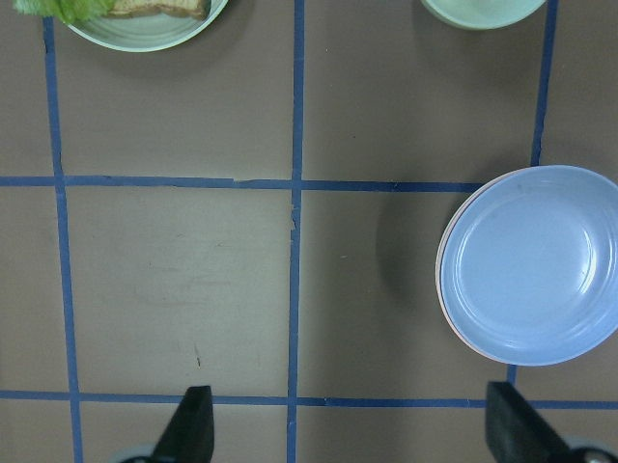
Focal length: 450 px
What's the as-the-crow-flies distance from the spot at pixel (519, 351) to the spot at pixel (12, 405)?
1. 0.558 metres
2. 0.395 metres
1. 0.558 metres
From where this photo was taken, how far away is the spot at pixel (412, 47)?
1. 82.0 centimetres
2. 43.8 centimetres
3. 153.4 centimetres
2. 43.8 centimetres
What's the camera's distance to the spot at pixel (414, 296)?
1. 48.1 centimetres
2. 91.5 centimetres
1. 48.1 centimetres
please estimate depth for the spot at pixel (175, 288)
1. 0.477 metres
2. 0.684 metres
1. 0.477 metres
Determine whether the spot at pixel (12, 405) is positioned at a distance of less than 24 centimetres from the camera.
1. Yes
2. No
2. No
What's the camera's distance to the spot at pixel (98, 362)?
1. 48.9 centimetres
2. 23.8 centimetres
1. 48.9 centimetres
